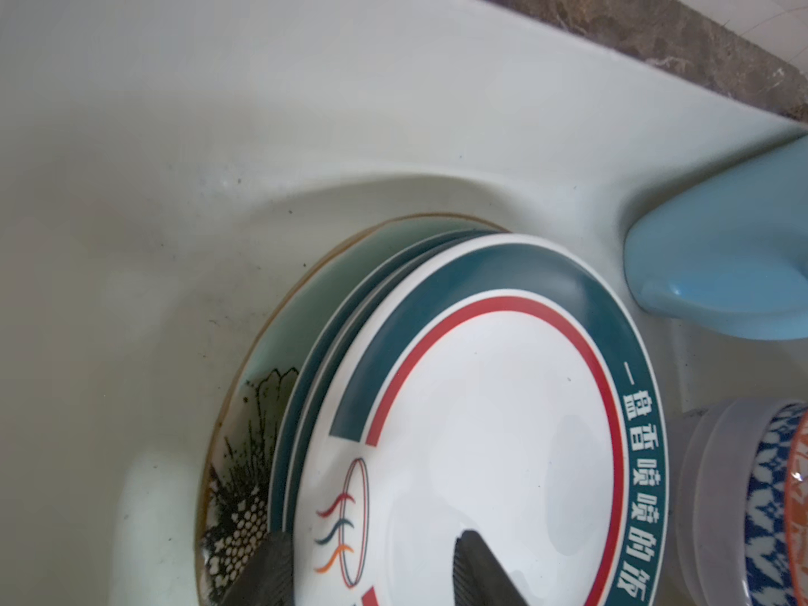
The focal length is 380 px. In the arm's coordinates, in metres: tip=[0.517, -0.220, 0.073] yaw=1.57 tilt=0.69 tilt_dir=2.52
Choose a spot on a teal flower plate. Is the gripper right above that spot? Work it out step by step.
Teal flower plate: at (245, 468)
Where the gripper would land: (343, 531)
Gap right in the image ≈ -0.025 m
Gap up in the image ≈ 0.015 m
Image right, in the arm's axes = (cos(yaw), sin(yaw)) = (cos(1.57), sin(1.57)) = (0.001, 1.000)
Image up, in the arm's axes = (-sin(yaw), cos(yaw)) = (-1.000, 0.001)
Move = gap right * image right + gap up * image up = -0.025 * (0.001, 1.000) + 0.015 * (-1.000, 0.001) = (-0.015, -0.025) m
Goal = tip + move = (0.517, -0.220) + (-0.015, -0.025) = (0.502, -0.245) m
Length of the move = sqrt((-0.015)^2 + (-0.025)^2) = 0.029 m
Lined up (within 0.02 m)? 0.029 >= 0.02, so no
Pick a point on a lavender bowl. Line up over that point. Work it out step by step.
Lavender bowl: at (713, 498)
Where the gripper would land: (343, 531)
Gap right in the image ≈ 0.174 m
Gap up in the image ≈ -0.011 m, ignoring height (the point only appears above the landing spot because of the viewpoint)
Image right, in the arm's axes = (cos(yaw), sin(yaw)) = (cos(1.57), sin(1.57)) = (0.001, 1.000)
Image up, in the arm's axes = (-sin(yaw), cos(yaw)) = (-1.000, 0.001)
Move = gap right * image right + gap up * image up = 0.174 * (0.001, 1.000) + (-0.011) * (-1.000, 0.001) = (0.011, 0.174) m
Goal = tip + move = (0.517, -0.220) + (0.011, 0.174) = (0.528, -0.046) m
Length of the move = sqrt(0.011^2 + 0.174^2) = 0.174 m
Lined up before the move (within 0.02 m)? 0.174 >= 0.02, so no
